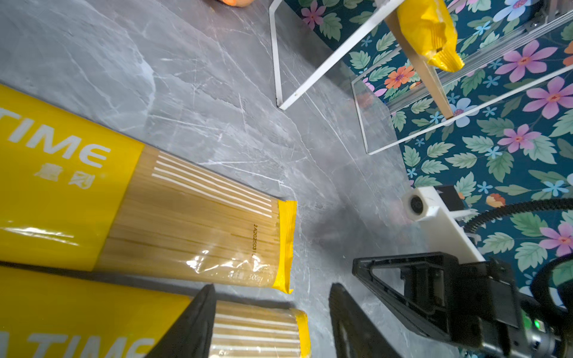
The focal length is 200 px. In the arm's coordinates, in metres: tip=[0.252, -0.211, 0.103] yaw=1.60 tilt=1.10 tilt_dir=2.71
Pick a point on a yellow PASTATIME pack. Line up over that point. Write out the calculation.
Yellow PASTATIME pack: pixel (68, 162)
Spot straight below the gripper: (195, 293)
Error right in the picture ~ -0.093 m
Error up in the picture ~ 0.063 m
Picture right, in the arm's axes = (cos(yaw), sin(yaw)) = (cos(1.60), sin(1.60)) = (-0.029, 1.000)
Picture up, in the arm's axes = (-sin(yaw), cos(yaw)) = (-1.000, -0.029)
Move = error right * picture right + error up * picture up = -0.093 * (-0.029, 1.000) + 0.063 * (-1.000, -0.029) = (-0.060, -0.095) m
New position = tip + move = (0.252, -0.211) + (-0.060, -0.095) = (0.192, -0.306) m
Length of the move = sqrt((-0.060)**2 + (-0.095)**2) = 0.112 m
Lined up already (within 0.02 m)? 0.112 >= 0.02, so no
